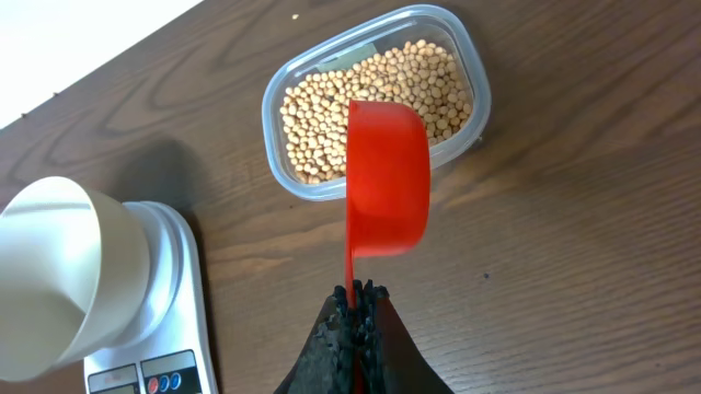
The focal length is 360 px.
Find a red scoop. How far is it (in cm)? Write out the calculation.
Position in the image: (388, 175)
Opposite edges: (347, 205), (427, 205)
Apparent size = 427 - 347 = 80 px
True size ≈ 2.4 cm
Distance = focal length · true size / apparent size = 360 · 2.4 / 80 = 10.8 cm
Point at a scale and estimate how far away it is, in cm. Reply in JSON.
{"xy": [157, 359], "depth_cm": 32.8}
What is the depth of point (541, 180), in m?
0.260
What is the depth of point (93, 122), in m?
0.478
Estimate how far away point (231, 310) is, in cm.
33.5
